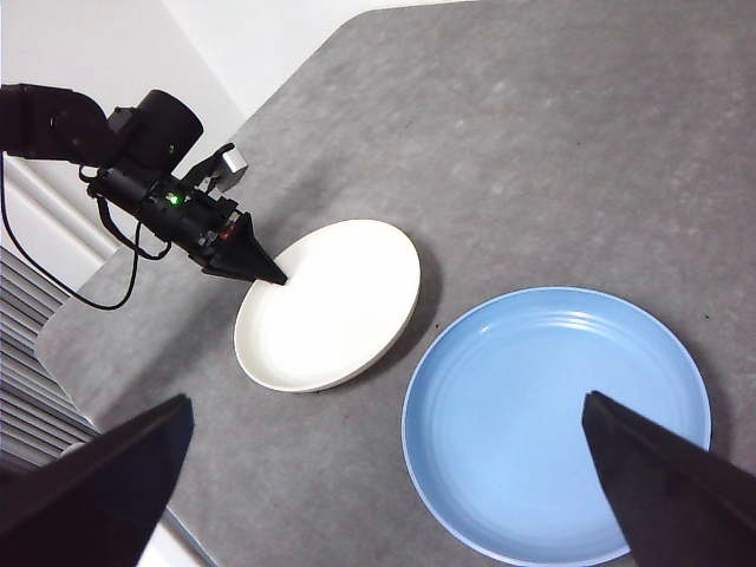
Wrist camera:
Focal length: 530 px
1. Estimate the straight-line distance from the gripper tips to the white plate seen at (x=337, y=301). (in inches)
about 15.8 in
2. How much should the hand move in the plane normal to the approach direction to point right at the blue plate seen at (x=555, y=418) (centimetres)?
right 11.6 cm, then down 15.1 cm
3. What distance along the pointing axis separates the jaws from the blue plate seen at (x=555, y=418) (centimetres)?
about 20.7 cm
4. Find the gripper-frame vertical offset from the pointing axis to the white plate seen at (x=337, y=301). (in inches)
down 5.3 in
